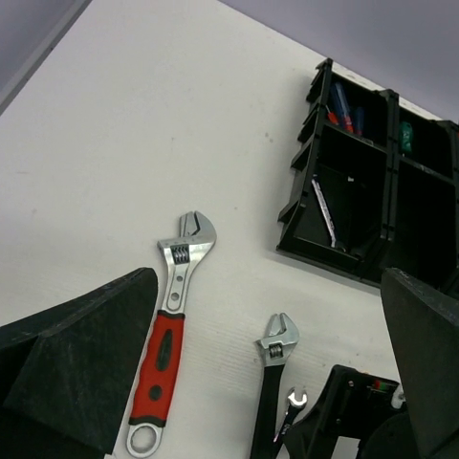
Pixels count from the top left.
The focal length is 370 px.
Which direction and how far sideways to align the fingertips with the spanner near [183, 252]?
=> left: 10.5 cm
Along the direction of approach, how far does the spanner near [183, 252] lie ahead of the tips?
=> 16.7 cm
